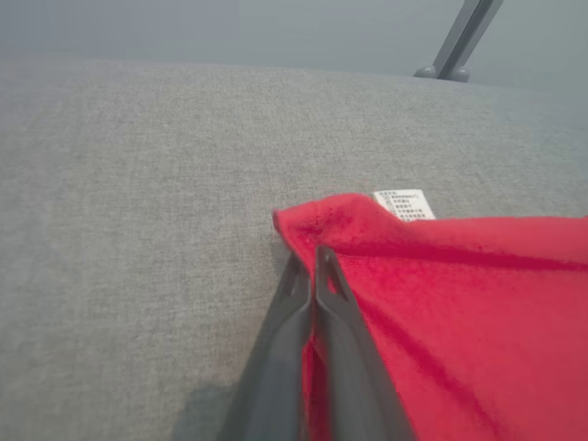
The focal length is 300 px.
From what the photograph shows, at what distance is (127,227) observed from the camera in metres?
0.113

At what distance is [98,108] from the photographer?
0.507 ft

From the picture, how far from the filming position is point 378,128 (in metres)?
0.173

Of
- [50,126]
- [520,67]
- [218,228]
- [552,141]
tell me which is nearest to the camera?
[218,228]

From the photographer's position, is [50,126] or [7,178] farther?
[50,126]

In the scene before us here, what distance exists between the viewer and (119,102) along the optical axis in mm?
160

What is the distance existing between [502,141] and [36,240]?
245mm

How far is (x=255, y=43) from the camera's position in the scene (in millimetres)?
441

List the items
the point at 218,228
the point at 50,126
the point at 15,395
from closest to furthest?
the point at 15,395, the point at 218,228, the point at 50,126

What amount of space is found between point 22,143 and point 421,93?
0.233m

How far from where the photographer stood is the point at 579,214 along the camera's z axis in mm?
149

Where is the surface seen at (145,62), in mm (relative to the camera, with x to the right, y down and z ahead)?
(-89, -96, 189)

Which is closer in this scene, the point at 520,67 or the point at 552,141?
the point at 552,141

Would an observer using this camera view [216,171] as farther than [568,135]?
No

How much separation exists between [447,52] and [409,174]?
1.600ft

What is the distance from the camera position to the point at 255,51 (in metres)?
0.450

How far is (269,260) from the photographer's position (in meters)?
0.111

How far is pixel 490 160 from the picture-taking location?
0.551ft

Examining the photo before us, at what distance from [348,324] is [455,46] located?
0.601m

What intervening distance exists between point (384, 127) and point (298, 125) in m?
0.052

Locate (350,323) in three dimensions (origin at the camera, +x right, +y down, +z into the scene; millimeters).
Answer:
(14, 25, 71)

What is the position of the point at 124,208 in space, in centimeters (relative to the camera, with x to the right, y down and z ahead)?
(-6.4, -0.4, 11.8)

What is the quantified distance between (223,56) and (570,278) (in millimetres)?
478
